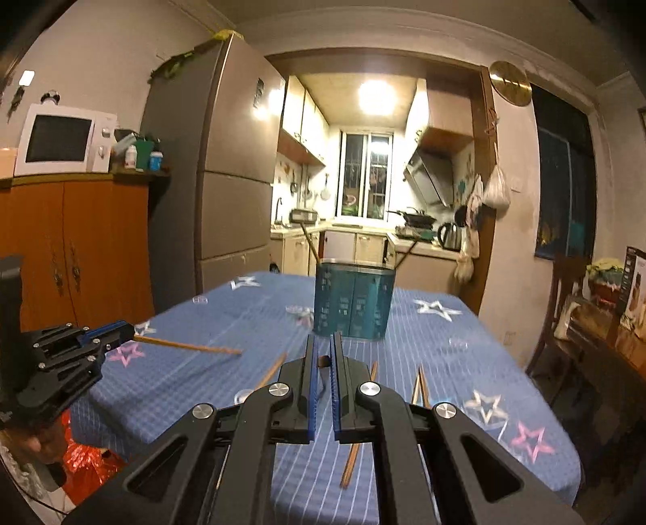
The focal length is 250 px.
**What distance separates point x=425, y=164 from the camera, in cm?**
roughly 199.6 cm

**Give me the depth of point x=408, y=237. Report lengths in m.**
roughly 2.161 m

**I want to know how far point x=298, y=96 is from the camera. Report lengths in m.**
roughly 1.953 m

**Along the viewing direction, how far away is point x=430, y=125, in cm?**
roughly 140.1 cm

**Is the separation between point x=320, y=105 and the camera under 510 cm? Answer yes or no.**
yes

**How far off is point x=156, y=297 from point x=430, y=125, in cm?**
roughly 200.1 cm

